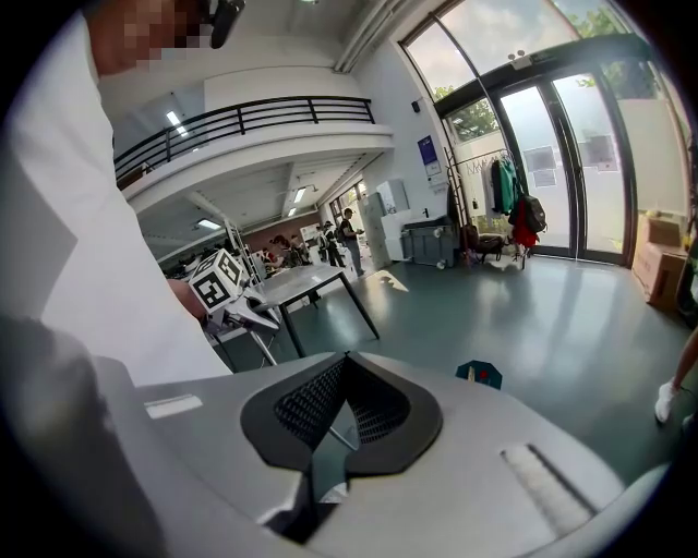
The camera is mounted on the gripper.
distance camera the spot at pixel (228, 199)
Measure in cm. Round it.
308 cm

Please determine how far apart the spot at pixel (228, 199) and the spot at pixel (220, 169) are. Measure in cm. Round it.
179 cm

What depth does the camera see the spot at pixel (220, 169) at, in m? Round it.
1.65 m

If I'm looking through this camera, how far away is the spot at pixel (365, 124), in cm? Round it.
236 cm

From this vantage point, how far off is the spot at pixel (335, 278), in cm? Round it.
121 cm

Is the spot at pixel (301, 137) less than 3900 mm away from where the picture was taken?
yes

